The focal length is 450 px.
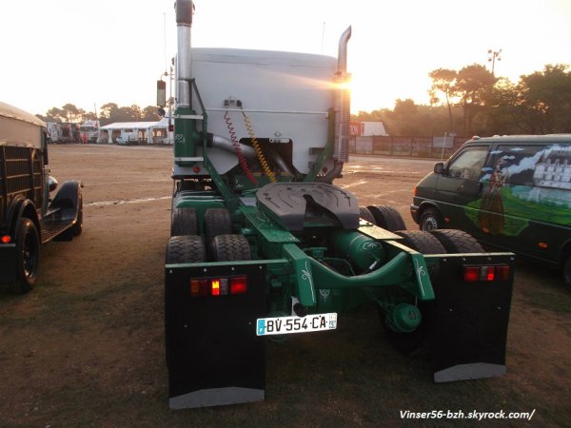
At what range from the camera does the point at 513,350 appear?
4.05 metres

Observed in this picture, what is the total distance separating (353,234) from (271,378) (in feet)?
4.81

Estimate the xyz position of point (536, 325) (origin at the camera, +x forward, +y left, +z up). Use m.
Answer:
(4.61, -2.59, -1.15)

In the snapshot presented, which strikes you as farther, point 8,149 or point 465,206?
point 465,206

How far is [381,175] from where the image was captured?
69.7 ft

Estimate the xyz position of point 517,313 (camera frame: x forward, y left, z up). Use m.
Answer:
(4.94, -2.56, -1.10)

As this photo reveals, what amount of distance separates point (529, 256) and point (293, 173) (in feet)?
11.2

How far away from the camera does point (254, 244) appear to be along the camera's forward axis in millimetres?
4512

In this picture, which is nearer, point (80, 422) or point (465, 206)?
point (80, 422)

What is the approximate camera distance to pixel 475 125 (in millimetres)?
51906

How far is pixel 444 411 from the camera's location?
3.07 metres

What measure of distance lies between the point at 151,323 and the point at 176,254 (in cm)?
131

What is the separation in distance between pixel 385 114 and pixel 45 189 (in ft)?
231

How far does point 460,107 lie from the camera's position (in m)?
65.1

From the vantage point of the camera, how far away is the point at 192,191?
648cm

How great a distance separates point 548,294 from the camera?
5.52 m

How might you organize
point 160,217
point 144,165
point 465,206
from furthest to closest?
point 144,165
point 160,217
point 465,206

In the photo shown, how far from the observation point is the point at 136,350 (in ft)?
12.7

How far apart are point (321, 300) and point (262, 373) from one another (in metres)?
0.71

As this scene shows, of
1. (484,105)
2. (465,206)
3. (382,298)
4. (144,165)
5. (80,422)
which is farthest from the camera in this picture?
(484,105)

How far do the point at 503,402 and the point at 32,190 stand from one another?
20.4ft

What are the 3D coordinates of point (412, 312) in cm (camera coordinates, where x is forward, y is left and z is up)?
(338, -96, -74)
